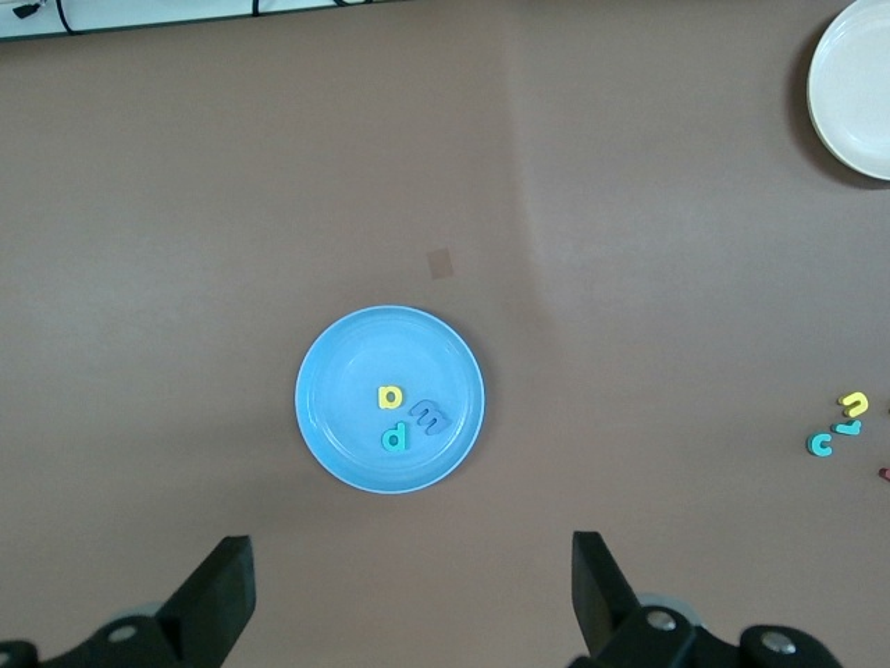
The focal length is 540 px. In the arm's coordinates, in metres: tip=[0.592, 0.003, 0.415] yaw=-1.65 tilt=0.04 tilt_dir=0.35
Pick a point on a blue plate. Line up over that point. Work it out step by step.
Blue plate: at (391, 390)
Going straight down, the gripper lands at: (447, 378)
Gap right in the image ≈ -0.060 m
Gap up in the image ≈ -0.012 m
Image right, in the arm's axes = (cos(yaw), sin(yaw)) = (cos(-1.65), sin(-1.65)) = (-0.079, -0.997)
Image up, in the arm's axes = (-sin(yaw), cos(yaw)) = (0.997, -0.079)
Move = gap right · image right + gap up · image up = -0.060 · (-0.079, -0.997) + (-0.012) · (0.997, -0.079) = (-0.007, 0.061) m
Target = tip + move = (0.592, 0.003) + (-0.007, 0.061) = (0.585, 0.064) m
Distance to move = √((-0.007)² + 0.061²) = 0.061 m
Lined up already (within 0.02 m)? 0.061 ≥ 0.02, so no
